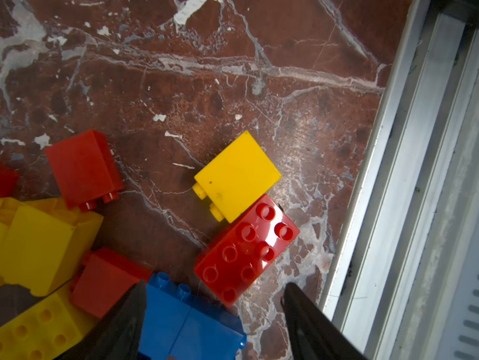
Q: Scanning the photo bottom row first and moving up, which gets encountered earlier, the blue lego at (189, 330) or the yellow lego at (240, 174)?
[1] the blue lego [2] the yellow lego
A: 1
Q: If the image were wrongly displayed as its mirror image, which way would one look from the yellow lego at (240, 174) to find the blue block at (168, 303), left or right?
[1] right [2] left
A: 1
